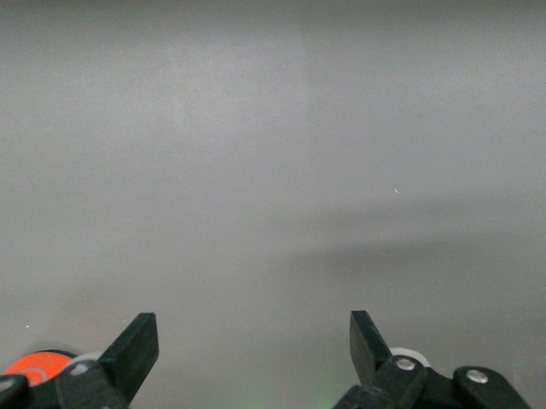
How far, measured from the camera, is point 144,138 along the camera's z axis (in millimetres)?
549

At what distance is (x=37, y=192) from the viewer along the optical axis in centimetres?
56.8

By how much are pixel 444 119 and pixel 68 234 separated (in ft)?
2.214

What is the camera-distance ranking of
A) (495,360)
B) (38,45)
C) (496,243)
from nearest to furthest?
(38,45)
(496,243)
(495,360)

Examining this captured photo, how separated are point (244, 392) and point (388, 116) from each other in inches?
22.61

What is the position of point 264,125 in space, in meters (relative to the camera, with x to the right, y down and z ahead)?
(-0.018, -0.136, 0.544)

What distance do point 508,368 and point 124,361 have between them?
0.755 meters

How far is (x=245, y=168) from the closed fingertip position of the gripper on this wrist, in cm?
41.6

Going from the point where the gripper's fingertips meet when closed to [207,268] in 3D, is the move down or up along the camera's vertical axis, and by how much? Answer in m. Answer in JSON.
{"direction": "down", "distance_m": 0.046}

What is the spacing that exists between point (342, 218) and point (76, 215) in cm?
46.5

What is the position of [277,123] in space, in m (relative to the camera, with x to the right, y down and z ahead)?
(0.003, -0.140, 0.543)

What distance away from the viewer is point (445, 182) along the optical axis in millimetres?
560

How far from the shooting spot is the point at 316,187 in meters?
0.563

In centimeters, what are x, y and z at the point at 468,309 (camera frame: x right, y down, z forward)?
(35.5, 18.7, 60.3)

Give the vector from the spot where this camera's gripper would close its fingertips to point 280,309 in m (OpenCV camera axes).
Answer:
(0.019, 0.124, 0.441)

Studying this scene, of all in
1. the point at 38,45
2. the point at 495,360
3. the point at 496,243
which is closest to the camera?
the point at 38,45

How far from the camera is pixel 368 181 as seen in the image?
56.0cm

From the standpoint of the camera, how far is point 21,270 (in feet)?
1.952

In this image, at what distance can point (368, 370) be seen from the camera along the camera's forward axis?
0.123 metres

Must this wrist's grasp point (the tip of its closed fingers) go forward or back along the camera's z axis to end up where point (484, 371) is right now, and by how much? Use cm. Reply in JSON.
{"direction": "back", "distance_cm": 6.6}

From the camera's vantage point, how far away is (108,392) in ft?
0.305

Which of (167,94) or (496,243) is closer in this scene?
(167,94)

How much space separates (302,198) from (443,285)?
11.94 inches

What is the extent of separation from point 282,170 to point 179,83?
0.717 feet

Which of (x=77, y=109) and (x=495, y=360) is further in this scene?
(x=495, y=360)

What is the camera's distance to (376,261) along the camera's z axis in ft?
1.923
